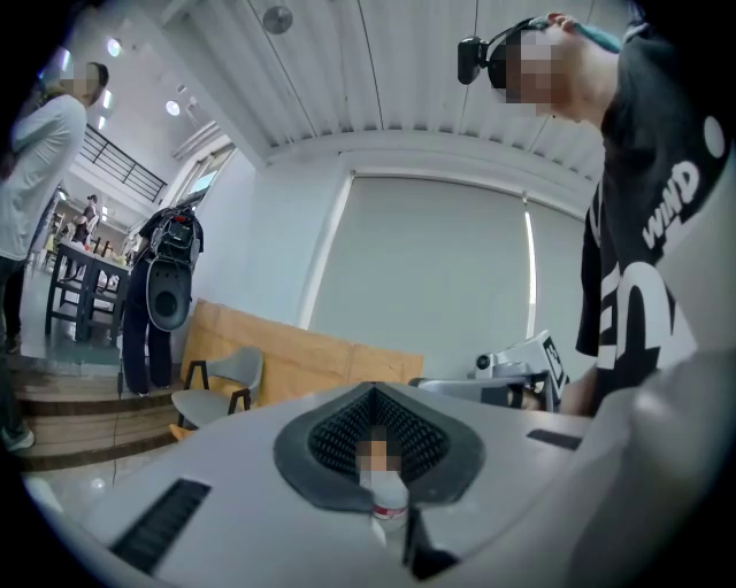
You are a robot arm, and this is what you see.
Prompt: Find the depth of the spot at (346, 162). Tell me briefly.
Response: That's 1.48 m.

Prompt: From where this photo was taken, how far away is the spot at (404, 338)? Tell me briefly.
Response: It's about 1.18 m away.

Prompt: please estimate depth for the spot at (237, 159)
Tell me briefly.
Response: It's 1.93 m away.

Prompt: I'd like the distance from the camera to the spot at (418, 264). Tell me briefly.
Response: The spot at (418, 264) sits about 1.28 m away.

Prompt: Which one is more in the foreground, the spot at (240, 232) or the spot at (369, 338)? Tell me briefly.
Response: The spot at (369, 338) is closer.

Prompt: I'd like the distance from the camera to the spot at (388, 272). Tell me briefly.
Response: Somewhere near 1.30 m.

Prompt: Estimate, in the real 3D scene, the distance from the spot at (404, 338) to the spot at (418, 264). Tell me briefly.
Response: The distance is about 0.56 m.

